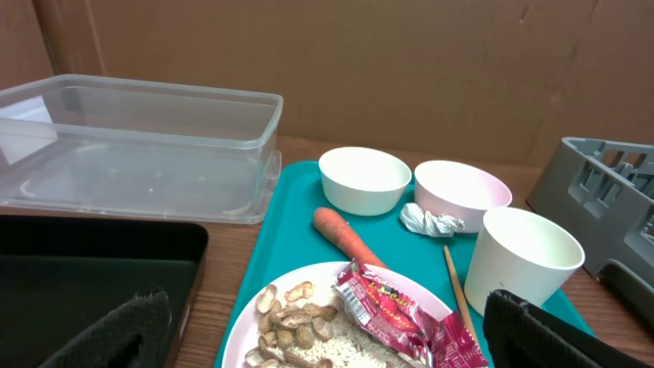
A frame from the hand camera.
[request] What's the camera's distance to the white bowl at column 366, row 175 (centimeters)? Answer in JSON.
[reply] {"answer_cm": 46.9}
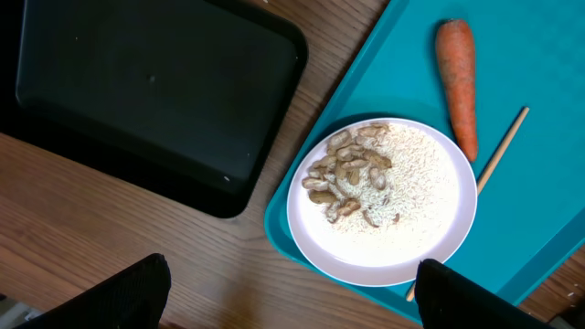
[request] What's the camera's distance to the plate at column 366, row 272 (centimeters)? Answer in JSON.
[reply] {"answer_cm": 33.1}
